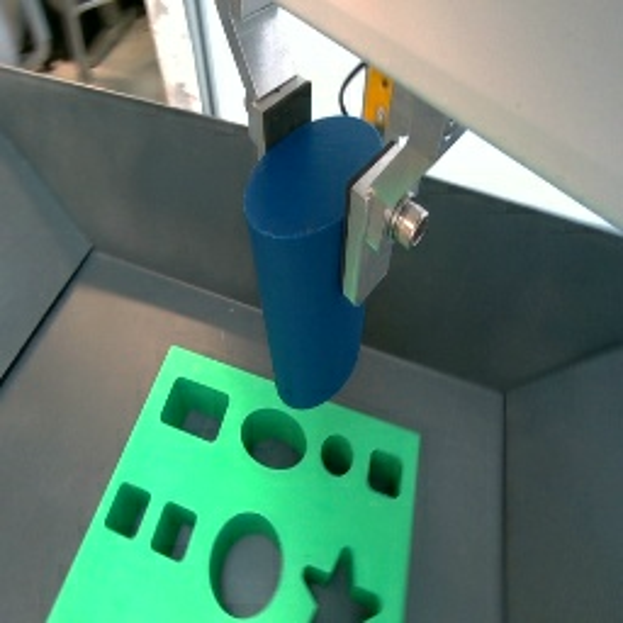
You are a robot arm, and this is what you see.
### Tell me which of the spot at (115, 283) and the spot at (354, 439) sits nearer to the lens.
spot at (354, 439)

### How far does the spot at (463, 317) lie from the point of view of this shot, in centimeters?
36.5

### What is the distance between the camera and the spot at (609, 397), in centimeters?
30.9

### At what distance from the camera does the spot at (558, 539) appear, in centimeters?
29.4

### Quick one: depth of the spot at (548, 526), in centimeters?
30.3

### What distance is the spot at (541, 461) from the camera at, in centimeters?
32.9

